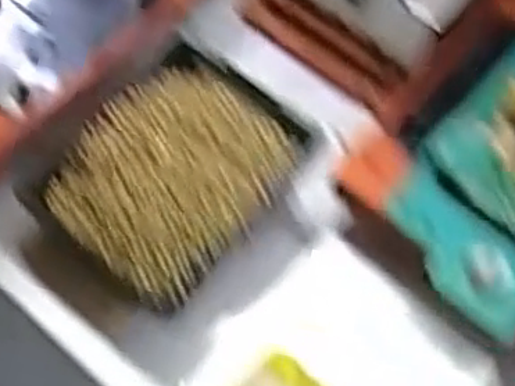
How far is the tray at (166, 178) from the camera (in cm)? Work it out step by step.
Edges: (254, 86), (85, 264)
Real size ≈ 13.9 cm
Size in pixels = √((254 - 85)² + (264 - 86)²) = 245 px
Focal length ≈ 900 px
Distance from the camera = focal length × real size / size in pixels = 900 × 13.9 / 245 = 51.1 cm
